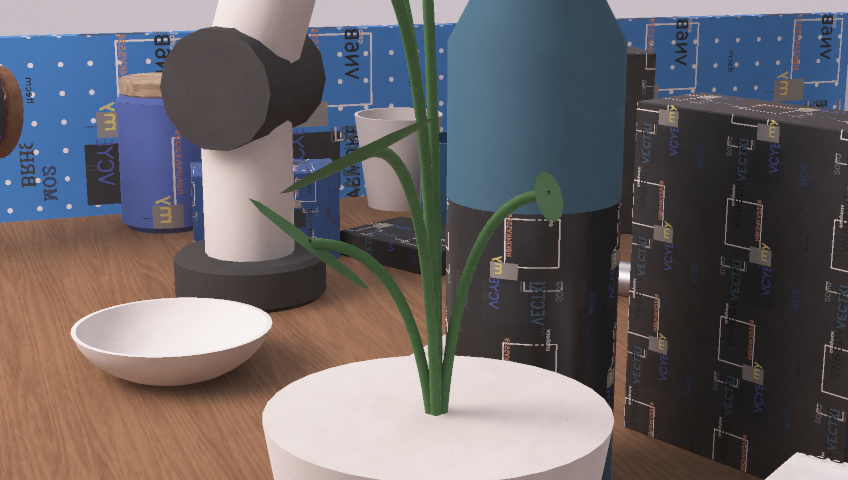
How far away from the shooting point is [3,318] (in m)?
1.007

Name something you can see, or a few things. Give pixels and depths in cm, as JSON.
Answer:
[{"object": "jar", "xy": [152, 160], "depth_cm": 124.4}]

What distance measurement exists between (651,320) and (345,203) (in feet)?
2.178

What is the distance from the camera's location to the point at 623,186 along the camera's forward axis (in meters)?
1.257

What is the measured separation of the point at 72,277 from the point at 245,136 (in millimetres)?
230

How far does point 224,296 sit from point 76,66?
18.29 inches

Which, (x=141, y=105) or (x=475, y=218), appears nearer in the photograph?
(x=475, y=218)

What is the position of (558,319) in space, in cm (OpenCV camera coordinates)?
(6.5, 3.8, 66.0)

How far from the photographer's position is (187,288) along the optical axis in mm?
1029

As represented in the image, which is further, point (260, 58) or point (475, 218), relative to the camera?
point (260, 58)

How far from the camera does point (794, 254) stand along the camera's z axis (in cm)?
69.1

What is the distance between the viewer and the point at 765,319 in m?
0.711

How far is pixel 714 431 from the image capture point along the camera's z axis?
74.8 centimetres

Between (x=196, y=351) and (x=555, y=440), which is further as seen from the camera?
(x=196, y=351)

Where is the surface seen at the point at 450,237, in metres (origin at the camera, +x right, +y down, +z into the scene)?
(0.013, -0.001, 0.681)

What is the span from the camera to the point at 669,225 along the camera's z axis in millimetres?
750

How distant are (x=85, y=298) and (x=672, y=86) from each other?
81.7 cm

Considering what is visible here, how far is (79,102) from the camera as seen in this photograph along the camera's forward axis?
1.380 m
